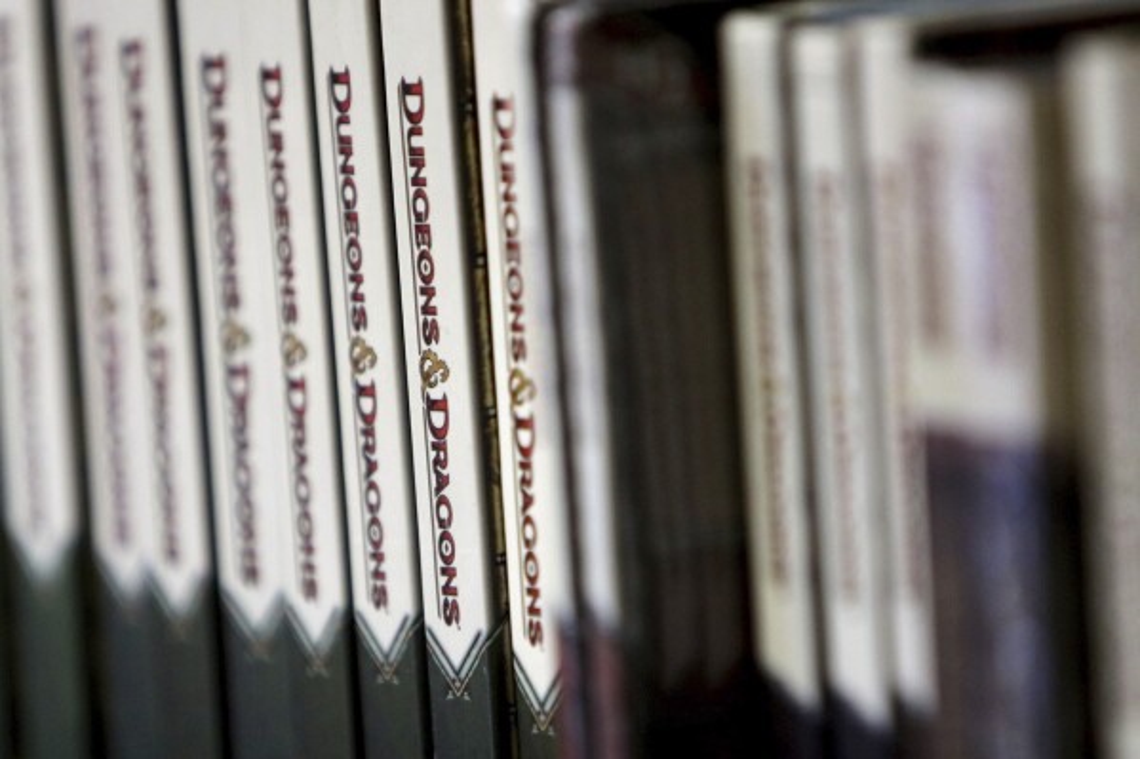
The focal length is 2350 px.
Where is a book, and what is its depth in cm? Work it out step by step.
Position in the image: (895, 369)
Edges: (878, 21), (918, 752)
Size in pixels = sqrt((918 - 878)^2 + (752 - 21)^2) = 732 px
Actual size: about 14.5 cm
Distance = focal length * actual size / size in pixels = 2350 * 14.5 / 732 = 46.6 cm
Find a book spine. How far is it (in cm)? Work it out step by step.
Position in the image: (773, 377)
Edges: (750, 18), (796, 754)
Size in pixels = sqrt((796 - 750)^2 + (754 - 18)^2) = 737 px
Actual size: about 15.5 cm
Distance = focal length * actual size / size in pixels = 2350 * 15.5 / 737 = 49.4 cm
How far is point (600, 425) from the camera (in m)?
0.503
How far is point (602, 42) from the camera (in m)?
0.492
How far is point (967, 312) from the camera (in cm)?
44.5
